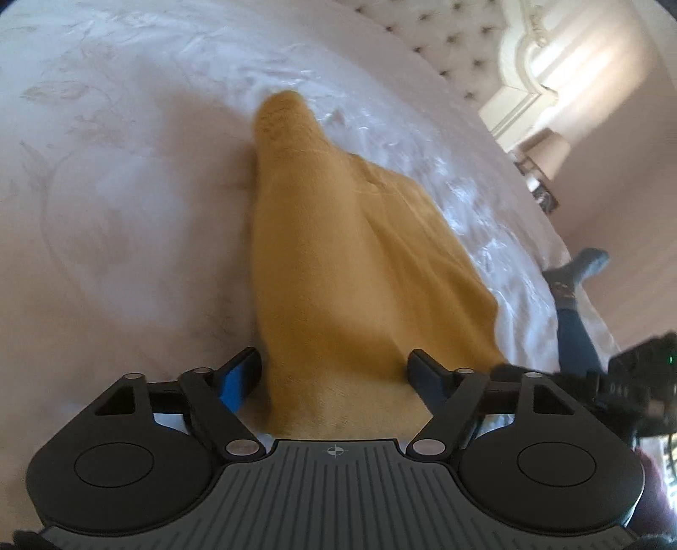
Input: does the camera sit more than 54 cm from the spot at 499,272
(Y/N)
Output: N
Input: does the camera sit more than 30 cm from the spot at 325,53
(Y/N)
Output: Y
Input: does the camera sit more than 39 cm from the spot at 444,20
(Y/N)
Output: Y
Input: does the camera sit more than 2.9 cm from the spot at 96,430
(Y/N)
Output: Y
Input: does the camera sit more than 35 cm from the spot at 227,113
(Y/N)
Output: N
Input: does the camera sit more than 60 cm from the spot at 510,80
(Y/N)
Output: Y
